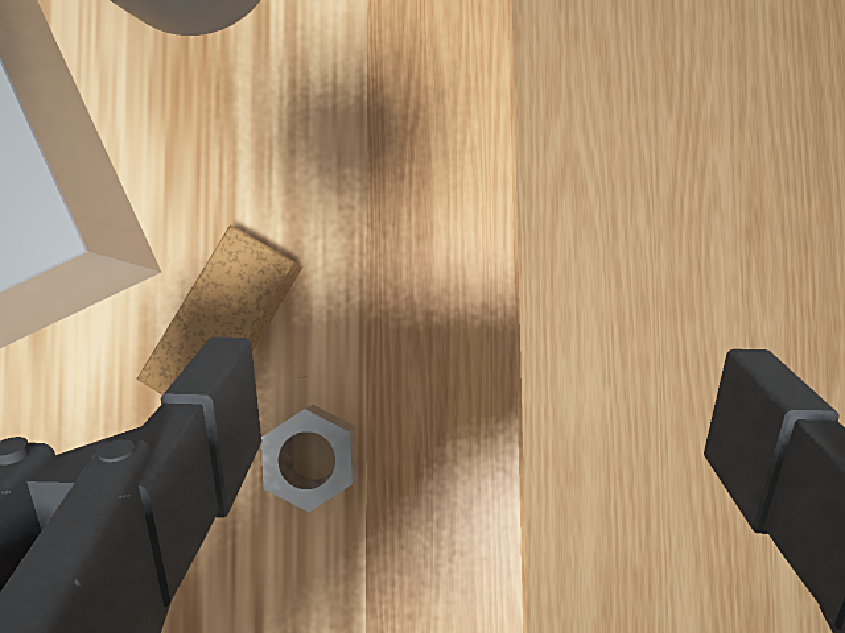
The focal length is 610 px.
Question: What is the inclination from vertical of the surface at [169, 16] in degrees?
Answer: 9

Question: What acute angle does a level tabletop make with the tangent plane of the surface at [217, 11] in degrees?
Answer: 80

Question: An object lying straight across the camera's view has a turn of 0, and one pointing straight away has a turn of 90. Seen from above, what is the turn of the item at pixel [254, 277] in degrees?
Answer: 60

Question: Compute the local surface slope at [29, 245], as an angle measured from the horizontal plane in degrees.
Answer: 0

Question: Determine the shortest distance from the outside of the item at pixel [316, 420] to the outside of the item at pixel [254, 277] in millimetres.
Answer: 23

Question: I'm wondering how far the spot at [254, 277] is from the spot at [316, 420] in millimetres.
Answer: 57

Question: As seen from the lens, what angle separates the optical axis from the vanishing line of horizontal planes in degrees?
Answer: 87

